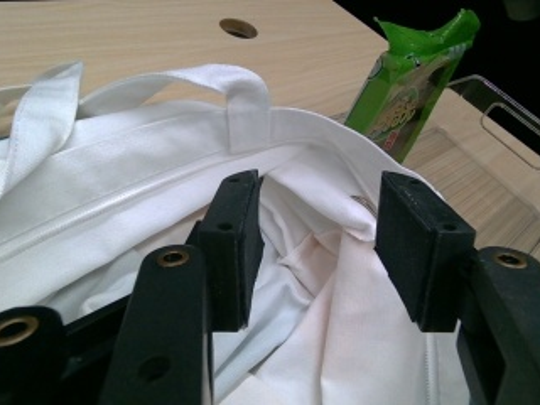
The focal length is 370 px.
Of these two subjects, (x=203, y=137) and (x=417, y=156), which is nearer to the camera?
(x=203, y=137)

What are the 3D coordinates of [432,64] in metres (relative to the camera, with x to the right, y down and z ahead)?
(0.110, -0.093, 0.240)

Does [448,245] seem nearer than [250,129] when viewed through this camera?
Yes

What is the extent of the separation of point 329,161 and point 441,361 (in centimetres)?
12.5

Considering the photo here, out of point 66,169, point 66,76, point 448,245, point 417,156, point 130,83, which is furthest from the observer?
point 417,156

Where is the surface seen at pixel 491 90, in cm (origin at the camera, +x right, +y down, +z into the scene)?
(24.6, -12.4, 38.7)

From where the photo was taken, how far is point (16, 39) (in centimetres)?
34.2

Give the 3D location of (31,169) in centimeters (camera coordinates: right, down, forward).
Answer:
(-9.6, -1.3, 15.4)

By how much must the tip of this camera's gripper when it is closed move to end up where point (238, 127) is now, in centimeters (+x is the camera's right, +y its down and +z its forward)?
(-3.5, -4.3, 9.3)

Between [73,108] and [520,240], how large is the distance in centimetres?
39.7

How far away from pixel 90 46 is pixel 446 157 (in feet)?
1.288

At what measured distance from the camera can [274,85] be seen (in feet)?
1.338

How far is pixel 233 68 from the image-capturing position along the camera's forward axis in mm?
184

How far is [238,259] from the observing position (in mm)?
82

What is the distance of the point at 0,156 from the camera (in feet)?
0.491

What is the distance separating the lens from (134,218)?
0.638ft

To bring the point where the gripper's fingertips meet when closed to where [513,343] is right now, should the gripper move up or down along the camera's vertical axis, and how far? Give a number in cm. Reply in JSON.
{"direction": "down", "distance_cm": 2.0}

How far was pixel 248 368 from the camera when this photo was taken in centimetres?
19.7

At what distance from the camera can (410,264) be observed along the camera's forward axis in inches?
3.35

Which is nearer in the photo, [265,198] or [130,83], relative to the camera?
[130,83]

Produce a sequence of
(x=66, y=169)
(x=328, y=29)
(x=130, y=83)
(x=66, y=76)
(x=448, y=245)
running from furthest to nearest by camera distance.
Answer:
(x=328, y=29), (x=66, y=76), (x=130, y=83), (x=66, y=169), (x=448, y=245)

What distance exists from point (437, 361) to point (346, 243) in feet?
0.252

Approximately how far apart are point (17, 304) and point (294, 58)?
0.396 metres

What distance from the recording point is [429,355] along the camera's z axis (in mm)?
174

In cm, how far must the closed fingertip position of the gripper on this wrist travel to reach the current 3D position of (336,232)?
12.2

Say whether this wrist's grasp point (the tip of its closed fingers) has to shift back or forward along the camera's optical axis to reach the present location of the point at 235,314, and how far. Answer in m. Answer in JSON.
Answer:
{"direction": "back", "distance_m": 0.026}

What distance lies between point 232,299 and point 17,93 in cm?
26.7
